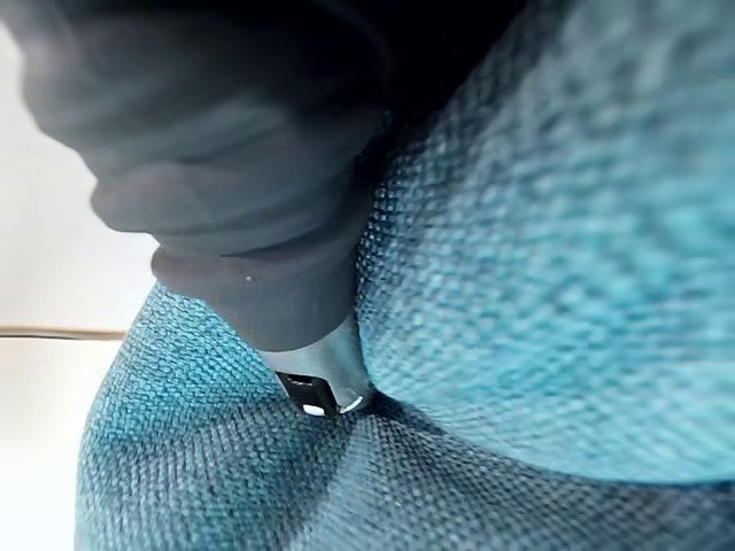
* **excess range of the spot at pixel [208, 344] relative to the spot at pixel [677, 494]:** 3.8 cm
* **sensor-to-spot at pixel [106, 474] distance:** 8.6 cm
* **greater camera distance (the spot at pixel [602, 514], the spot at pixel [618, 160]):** the spot at pixel [602, 514]
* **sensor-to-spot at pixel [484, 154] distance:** 5.1 cm
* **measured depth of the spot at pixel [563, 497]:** 6.6 cm
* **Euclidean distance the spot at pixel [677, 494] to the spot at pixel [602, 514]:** 1.2 cm
